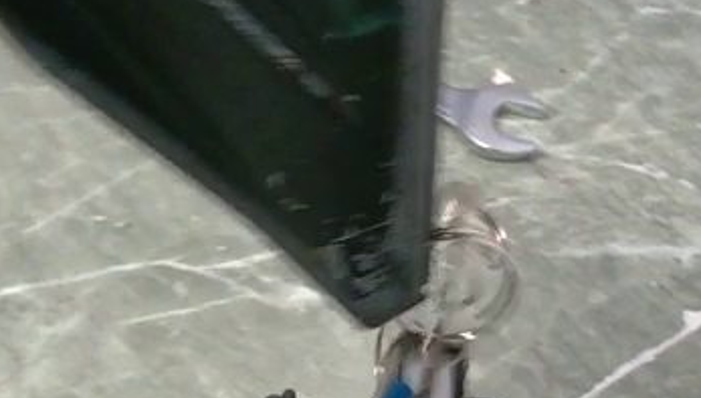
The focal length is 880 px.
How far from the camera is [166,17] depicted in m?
0.125

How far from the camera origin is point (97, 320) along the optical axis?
402 mm

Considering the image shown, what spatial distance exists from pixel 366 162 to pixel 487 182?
1.085 feet

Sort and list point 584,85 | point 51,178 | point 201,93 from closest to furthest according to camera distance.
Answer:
point 201,93
point 51,178
point 584,85

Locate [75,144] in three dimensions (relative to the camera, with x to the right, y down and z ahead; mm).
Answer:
(-140, -26, 467)

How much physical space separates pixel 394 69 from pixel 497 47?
0.408 meters

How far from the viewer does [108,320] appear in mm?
402

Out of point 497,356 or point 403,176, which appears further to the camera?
point 497,356

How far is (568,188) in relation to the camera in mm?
456

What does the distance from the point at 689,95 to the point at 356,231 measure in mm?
416

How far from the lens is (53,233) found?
0.432m

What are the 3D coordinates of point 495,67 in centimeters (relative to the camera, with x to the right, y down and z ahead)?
(8.4, -7.4, 51.1)

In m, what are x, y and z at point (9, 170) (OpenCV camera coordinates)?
(-0.170, -0.013, 0.456)

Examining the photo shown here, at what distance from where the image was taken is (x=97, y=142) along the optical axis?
0.468m

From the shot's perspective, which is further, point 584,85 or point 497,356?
point 584,85

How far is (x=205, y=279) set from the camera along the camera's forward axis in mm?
416

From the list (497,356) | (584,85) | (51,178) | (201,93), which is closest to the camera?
(201,93)

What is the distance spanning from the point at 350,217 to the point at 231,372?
26.5 cm

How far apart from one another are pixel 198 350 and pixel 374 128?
0.283 meters

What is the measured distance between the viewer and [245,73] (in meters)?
0.129

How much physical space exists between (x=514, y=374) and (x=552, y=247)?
0.076m

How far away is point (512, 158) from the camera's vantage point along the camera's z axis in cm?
46.6

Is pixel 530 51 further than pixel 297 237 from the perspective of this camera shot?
Yes
